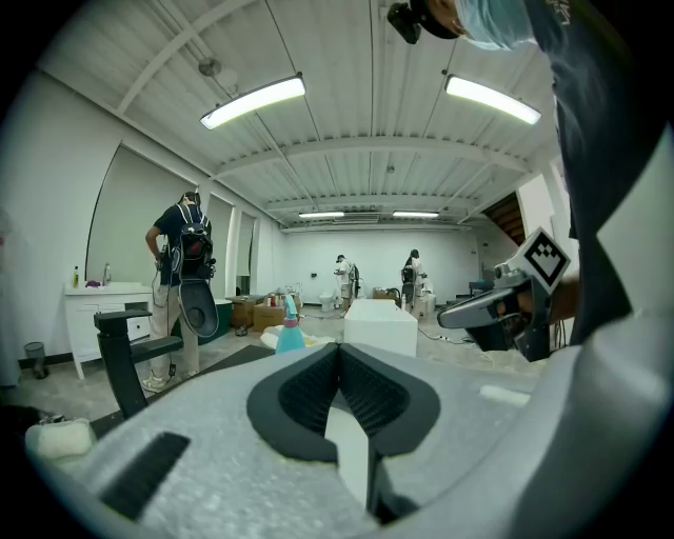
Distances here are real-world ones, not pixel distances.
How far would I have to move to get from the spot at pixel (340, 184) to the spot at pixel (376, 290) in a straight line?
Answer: 283.9 cm
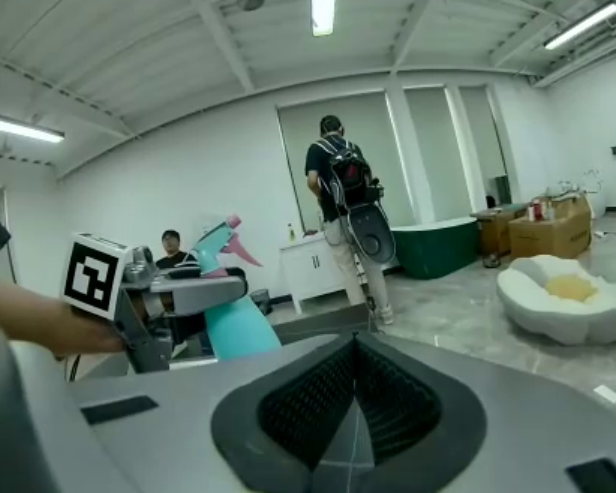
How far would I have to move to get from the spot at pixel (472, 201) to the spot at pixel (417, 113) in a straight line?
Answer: 153.6 cm
